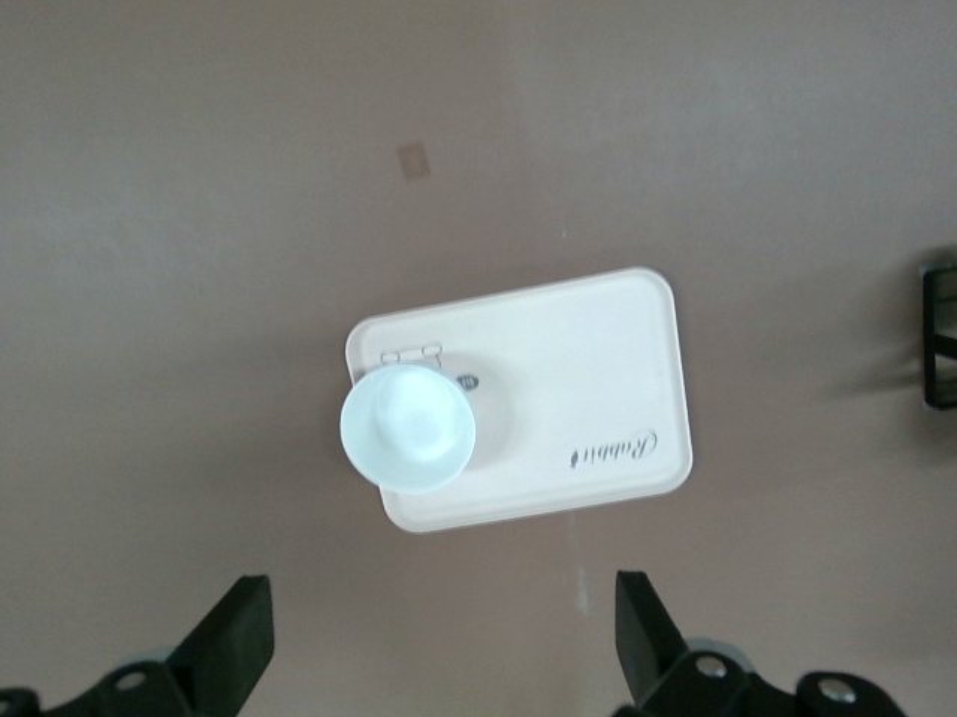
Robot, is the tray located at (598,395) under 71 cm from your finger tips? Write 1 for yes and 0 for no. 1
